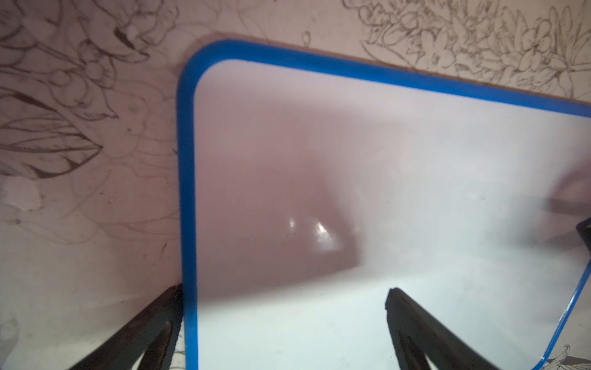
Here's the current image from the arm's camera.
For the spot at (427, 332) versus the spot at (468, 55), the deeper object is the spot at (468, 55).
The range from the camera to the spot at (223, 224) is 9.1 centimetres.
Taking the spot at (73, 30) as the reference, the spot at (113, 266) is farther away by 2.1 centimetres.
